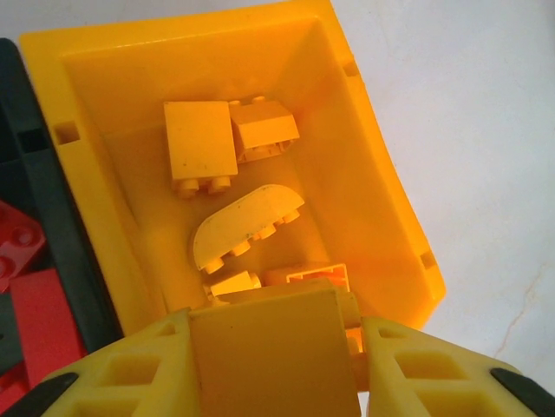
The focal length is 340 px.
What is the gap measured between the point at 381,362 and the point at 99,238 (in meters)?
0.089

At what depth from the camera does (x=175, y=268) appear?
0.181 m

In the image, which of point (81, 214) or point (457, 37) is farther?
point (457, 37)

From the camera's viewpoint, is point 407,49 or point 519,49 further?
point 519,49

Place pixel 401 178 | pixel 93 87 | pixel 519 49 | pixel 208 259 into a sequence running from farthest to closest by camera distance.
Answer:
pixel 519 49
pixel 401 178
pixel 208 259
pixel 93 87

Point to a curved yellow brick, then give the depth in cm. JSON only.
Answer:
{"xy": [247, 226], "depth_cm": 16.7}

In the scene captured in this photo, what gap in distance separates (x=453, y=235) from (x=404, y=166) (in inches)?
2.48

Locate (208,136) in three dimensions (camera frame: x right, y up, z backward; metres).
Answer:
(-0.034, 0.035, -0.167)

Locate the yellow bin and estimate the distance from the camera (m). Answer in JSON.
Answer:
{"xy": [373, 174], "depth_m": 0.148}

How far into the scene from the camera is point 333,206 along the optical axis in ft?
0.618

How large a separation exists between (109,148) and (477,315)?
0.869 feet

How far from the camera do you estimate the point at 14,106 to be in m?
0.105

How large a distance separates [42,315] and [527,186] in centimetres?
33.7

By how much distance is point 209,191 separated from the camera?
0.603 feet

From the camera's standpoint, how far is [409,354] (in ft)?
0.231

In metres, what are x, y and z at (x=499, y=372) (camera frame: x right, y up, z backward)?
(0.041, -0.030, -0.062)

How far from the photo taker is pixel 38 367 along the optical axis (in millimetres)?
134

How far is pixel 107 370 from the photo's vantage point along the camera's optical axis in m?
0.066

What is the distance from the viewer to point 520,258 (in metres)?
0.264
